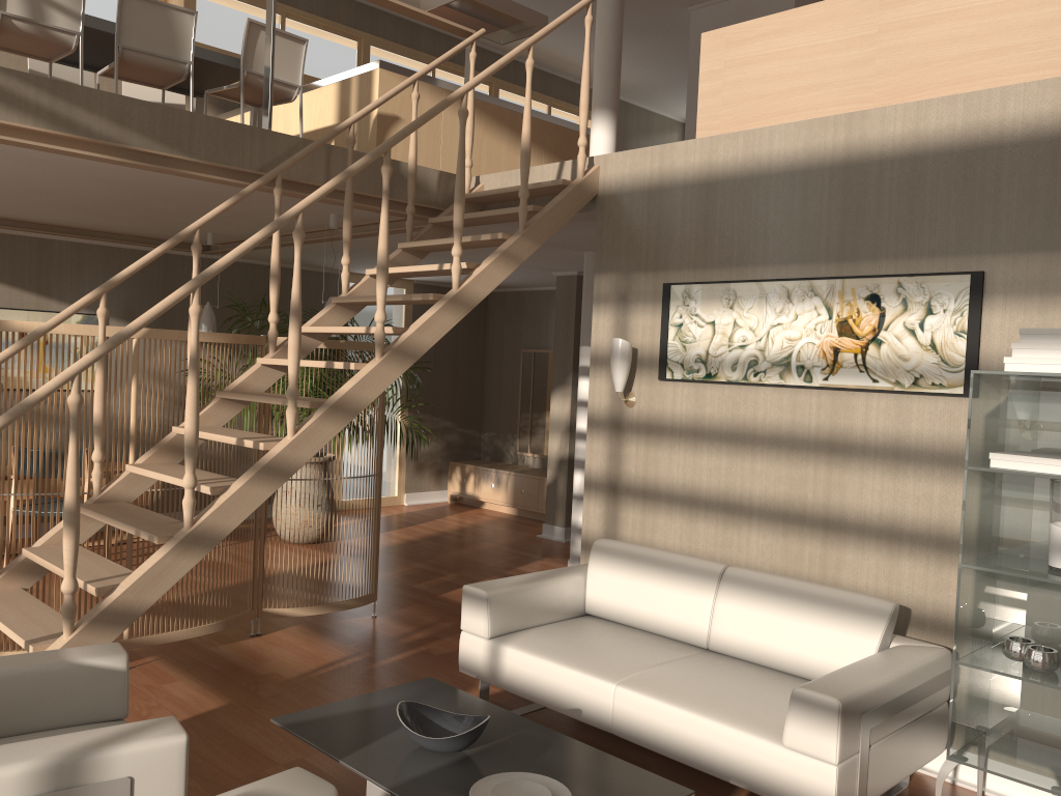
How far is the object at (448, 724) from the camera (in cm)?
296.8
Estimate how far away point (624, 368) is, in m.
4.675
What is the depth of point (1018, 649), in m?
3.032
